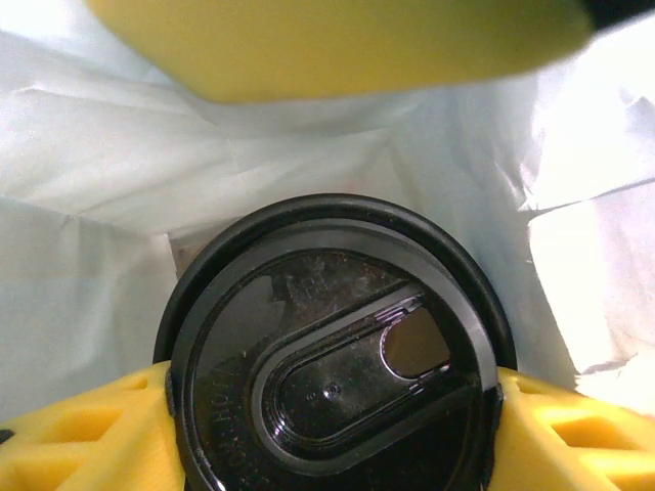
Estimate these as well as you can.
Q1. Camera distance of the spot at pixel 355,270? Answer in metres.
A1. 0.08 metres

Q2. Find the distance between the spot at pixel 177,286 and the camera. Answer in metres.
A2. 0.09 metres

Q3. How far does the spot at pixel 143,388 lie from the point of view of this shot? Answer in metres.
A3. 0.08 metres

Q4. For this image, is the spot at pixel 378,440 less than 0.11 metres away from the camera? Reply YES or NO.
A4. YES

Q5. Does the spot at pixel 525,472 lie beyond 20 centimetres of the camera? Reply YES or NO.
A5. NO

